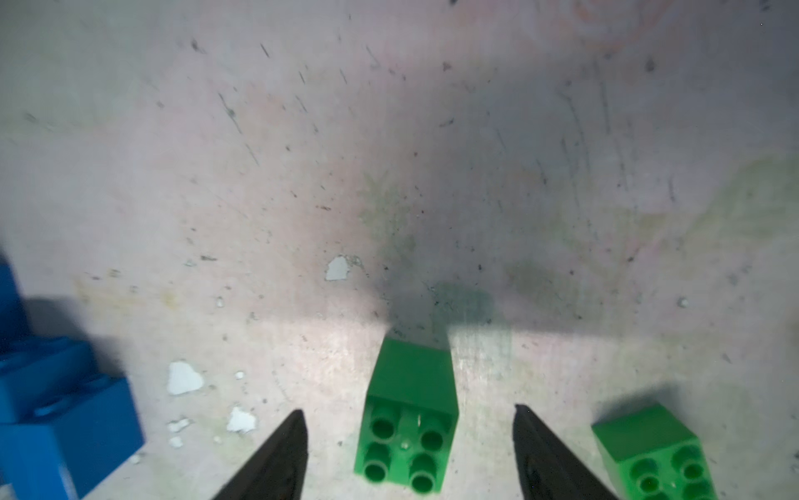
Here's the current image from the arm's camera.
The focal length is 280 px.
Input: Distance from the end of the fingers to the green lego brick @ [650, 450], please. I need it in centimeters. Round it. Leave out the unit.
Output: 10
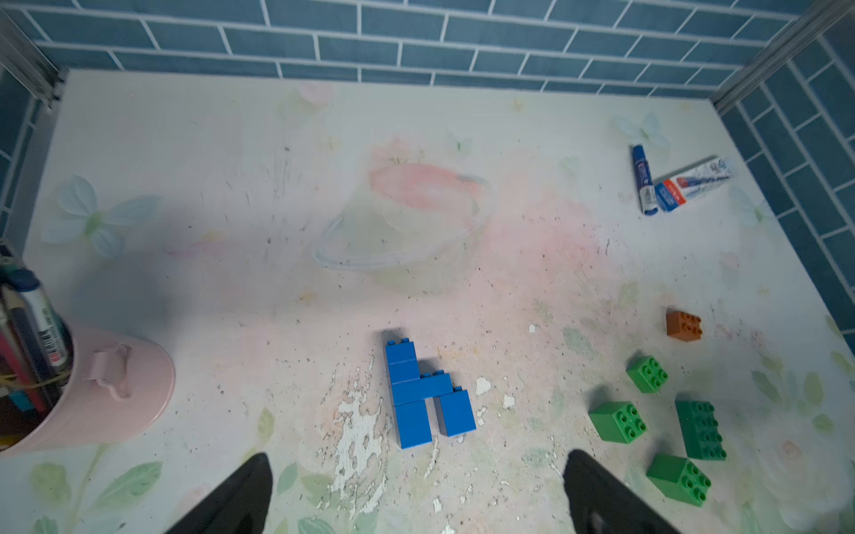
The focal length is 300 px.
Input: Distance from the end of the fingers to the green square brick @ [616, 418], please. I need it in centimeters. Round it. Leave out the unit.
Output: 33
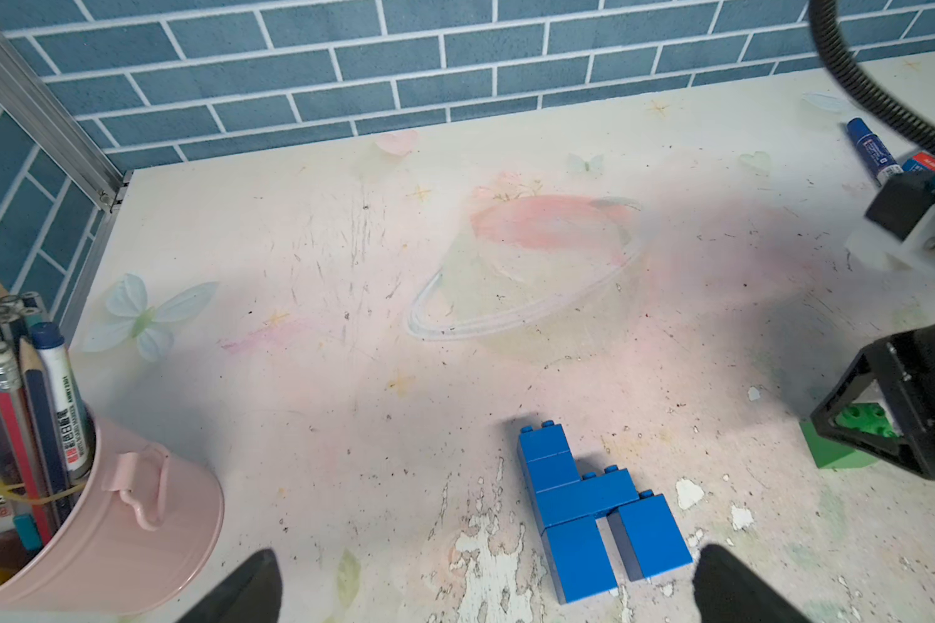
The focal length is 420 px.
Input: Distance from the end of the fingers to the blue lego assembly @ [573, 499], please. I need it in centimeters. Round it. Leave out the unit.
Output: 19
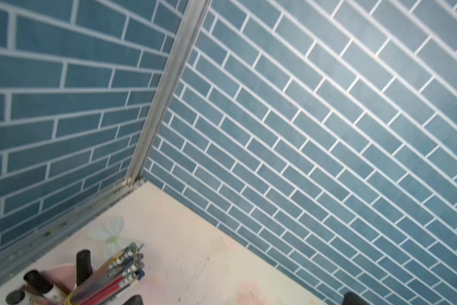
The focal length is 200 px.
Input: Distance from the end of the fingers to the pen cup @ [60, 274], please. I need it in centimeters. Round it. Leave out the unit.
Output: 30
